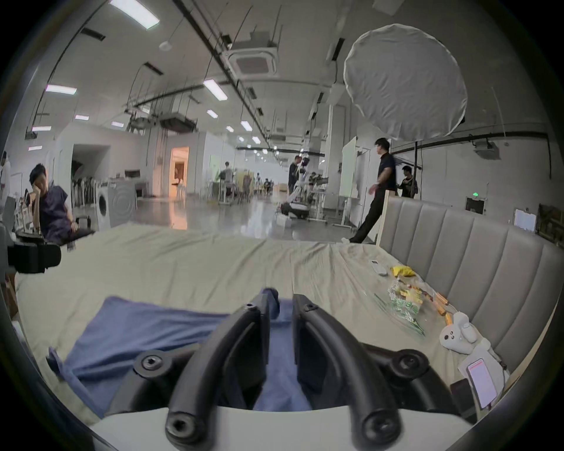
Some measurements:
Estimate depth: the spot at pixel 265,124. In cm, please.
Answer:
710.2
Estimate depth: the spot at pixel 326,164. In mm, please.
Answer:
5459
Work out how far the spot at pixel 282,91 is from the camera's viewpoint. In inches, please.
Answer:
212.6
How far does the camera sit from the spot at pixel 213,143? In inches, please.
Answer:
263.0
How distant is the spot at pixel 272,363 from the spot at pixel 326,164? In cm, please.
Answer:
595.0
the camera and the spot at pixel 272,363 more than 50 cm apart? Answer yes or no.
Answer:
no
